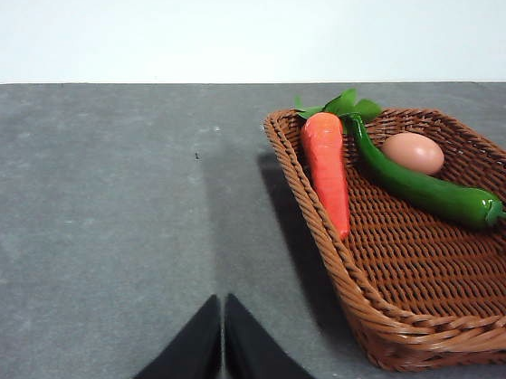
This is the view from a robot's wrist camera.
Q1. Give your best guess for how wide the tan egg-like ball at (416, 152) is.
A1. Best guess: 5.6 centimetres.

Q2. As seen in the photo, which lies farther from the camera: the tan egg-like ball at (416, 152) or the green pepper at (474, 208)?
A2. The tan egg-like ball, by depth.

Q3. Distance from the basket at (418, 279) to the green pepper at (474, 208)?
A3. Roughly 7.9 centimetres in a straight line.

